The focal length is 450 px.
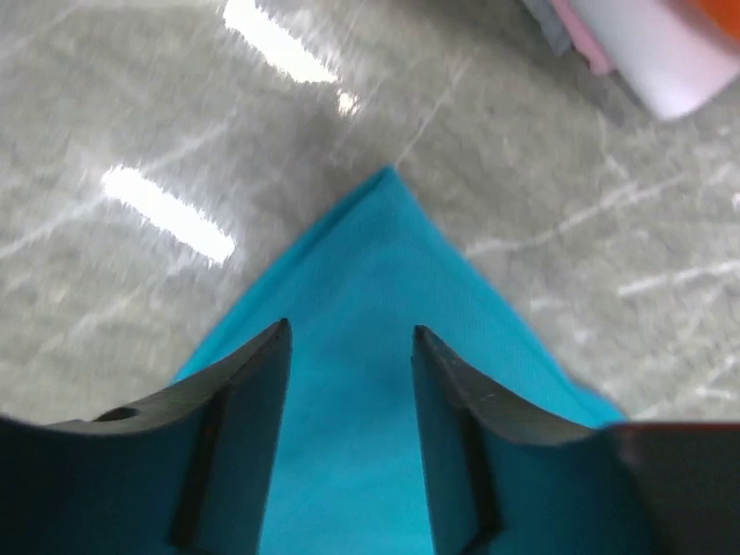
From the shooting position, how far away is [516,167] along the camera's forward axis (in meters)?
0.183

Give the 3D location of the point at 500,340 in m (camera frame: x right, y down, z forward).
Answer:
(0.060, 0.028, 0.207)

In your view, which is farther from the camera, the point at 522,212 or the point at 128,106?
the point at 522,212

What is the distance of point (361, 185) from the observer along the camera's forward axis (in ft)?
0.579

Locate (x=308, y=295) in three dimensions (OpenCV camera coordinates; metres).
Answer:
(-0.025, 0.006, 0.188)

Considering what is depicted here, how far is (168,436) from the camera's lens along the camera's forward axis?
0.203ft

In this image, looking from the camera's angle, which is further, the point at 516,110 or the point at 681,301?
the point at 681,301

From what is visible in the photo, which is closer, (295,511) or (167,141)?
(167,141)

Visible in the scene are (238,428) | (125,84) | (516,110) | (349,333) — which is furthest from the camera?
(349,333)

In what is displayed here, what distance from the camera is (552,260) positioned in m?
0.200

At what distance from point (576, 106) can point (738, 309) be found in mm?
140

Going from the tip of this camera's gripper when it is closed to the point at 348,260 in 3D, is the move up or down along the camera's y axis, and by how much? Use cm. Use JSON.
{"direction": "up", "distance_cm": 2.6}

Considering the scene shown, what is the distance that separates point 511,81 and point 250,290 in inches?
5.15

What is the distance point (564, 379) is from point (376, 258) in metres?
0.115

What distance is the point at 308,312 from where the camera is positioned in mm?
191

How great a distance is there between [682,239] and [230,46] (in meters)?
0.208

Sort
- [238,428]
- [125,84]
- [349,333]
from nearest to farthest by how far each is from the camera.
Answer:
[238,428] < [125,84] < [349,333]

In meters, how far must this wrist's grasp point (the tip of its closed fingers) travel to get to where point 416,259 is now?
0.055

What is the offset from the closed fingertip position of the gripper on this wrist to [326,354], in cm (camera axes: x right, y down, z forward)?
(-1.2, 1.5, 4.9)

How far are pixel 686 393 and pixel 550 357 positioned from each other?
0.291 feet

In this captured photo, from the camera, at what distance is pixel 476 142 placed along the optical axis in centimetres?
17.7

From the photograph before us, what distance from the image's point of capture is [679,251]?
0.208 meters

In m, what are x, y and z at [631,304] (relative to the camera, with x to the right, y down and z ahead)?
(0.126, 0.012, 0.214)

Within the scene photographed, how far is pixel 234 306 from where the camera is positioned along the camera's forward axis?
185mm

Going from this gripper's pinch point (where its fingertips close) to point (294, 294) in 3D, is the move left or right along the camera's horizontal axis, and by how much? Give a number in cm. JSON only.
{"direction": "left", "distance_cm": 2.5}

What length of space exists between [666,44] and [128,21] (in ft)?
0.551

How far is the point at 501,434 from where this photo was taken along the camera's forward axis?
0.061 m
